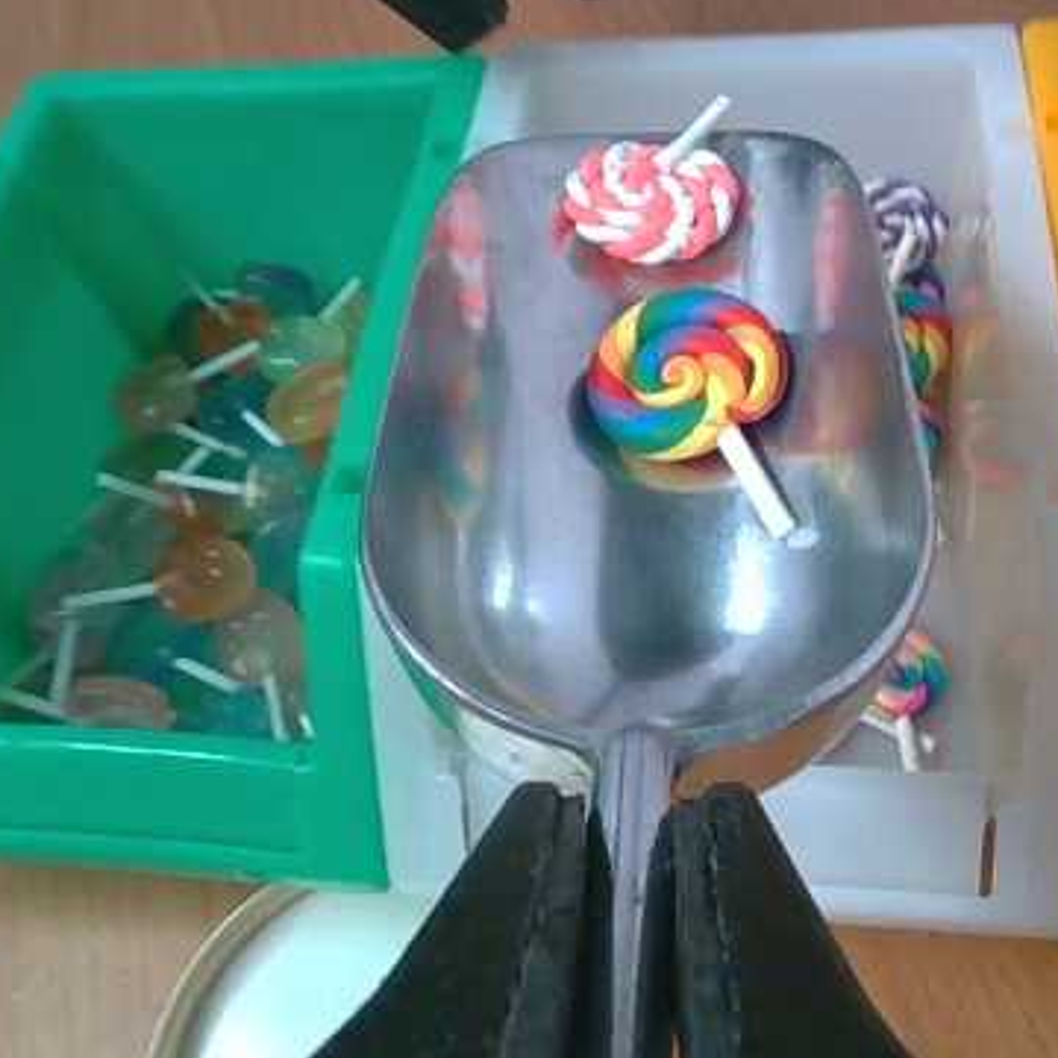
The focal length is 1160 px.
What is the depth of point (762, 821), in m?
0.084
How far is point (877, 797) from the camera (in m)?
0.193
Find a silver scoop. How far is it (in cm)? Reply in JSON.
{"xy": [595, 609], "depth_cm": 12.5}
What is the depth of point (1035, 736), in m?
0.182
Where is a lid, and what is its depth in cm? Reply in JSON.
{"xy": [301, 959], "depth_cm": 23.0}
